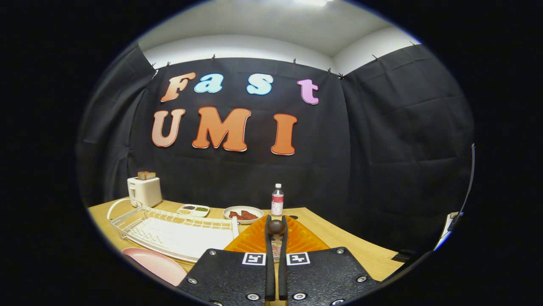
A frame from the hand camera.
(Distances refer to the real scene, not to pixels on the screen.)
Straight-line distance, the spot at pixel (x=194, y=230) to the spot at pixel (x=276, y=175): 58.4cm.
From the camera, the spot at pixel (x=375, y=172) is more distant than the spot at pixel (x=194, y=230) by 34.3cm.
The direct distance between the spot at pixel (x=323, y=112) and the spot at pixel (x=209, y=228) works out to 104.8cm.
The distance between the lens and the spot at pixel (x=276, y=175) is 84.1cm.
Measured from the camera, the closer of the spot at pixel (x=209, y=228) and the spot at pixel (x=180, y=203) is the spot at pixel (x=209, y=228).
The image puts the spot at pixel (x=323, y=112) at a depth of 93.1cm.
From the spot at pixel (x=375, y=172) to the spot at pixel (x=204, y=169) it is 105.9cm.
